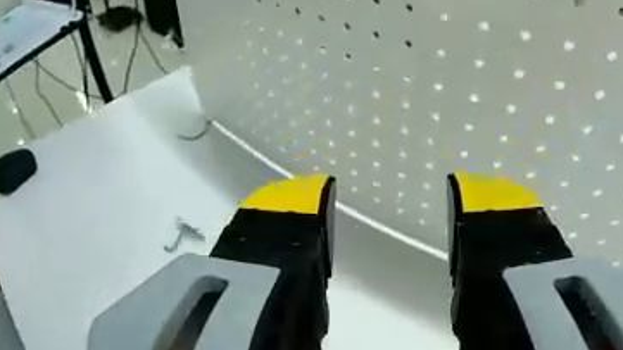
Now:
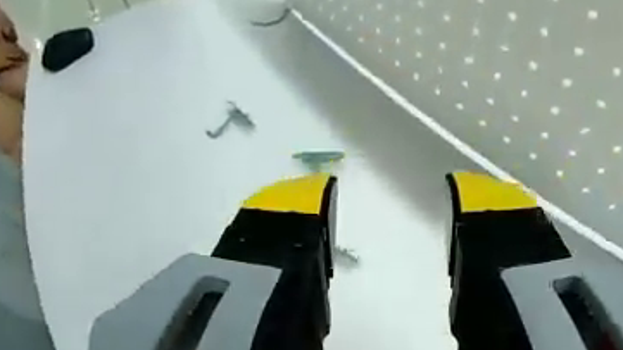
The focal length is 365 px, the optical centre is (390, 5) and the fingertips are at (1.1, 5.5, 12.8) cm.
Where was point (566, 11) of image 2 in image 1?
[487, 107]
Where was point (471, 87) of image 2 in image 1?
[408, 176]
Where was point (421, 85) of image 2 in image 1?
[361, 179]
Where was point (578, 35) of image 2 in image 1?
[501, 125]
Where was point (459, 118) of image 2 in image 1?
[400, 203]
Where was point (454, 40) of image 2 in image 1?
[386, 139]
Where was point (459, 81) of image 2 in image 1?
[396, 173]
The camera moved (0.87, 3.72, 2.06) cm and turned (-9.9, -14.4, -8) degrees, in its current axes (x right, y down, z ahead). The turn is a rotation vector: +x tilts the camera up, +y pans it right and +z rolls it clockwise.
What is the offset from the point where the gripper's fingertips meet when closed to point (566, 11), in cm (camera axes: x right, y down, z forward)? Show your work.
In image 1: (487, 107)
Lens distortion: too large to triangulate
Depth ≈ 19.4 cm
Right of the camera ≈ 10.2 cm
Down from the camera ≈ 0.3 cm
Offset = (right, down, depth) - fingertips = (10.2, 0.3, 19.4) - (1.1, 5.5, 12.8) = (9.1, -5.2, 6.6) cm
Between the fingers? no
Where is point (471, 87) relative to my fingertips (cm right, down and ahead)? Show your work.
In image 1: (408, 176)
Lens distortion: too large to triangulate
Depth ≈ 27.7 cm
Right of the camera ≈ 6.4 cm
Down from the camera ≈ 6.4 cm
Offset = (right, down, depth) - fingertips = (6.4, 6.4, 27.7) - (1.1, 5.5, 12.8) = (5.3, 0.9, 14.9) cm
Between the fingers? no
